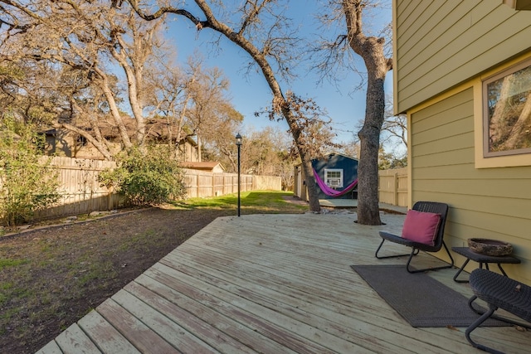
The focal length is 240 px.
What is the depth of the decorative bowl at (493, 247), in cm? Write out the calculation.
Opposite edges: (467, 244), (513, 250)
Real size ≈ 36.9 cm
Size in pixels = sqrt((513 - 467)^2 + (250 - 244)^2) = 46 px
Depth = focal length * real size / size in pixels = 240 * 36.9 / 46 = 192.5 cm
